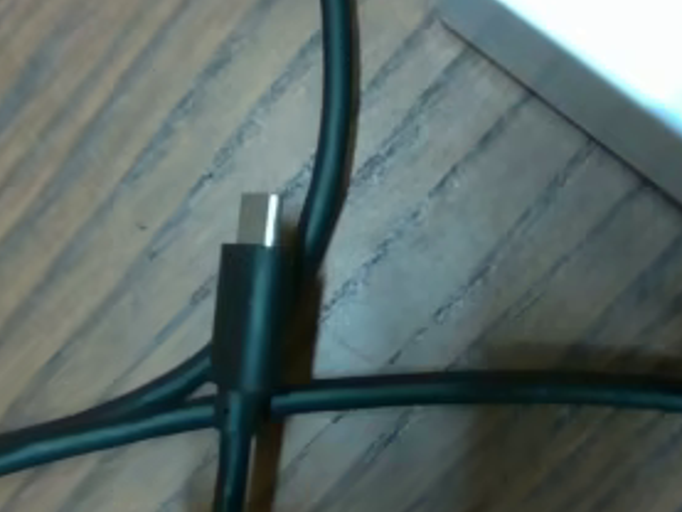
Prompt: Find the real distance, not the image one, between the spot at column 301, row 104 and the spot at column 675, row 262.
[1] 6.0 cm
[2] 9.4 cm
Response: [1] 6.0 cm

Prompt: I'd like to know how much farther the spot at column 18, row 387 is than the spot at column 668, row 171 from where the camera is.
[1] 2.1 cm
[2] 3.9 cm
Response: [1] 2.1 cm

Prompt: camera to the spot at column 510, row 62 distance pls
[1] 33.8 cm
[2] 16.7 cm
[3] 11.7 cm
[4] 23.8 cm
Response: [3] 11.7 cm

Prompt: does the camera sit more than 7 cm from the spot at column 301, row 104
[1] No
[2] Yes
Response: [2] Yes

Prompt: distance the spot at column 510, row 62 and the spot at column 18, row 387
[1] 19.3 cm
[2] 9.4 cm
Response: [2] 9.4 cm

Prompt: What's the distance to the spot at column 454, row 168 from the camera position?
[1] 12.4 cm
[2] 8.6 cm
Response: [1] 12.4 cm

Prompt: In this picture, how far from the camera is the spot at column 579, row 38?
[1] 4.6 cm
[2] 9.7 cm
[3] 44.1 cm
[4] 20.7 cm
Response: [2] 9.7 cm

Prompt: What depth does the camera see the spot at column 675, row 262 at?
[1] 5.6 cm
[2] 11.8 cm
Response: [2] 11.8 cm

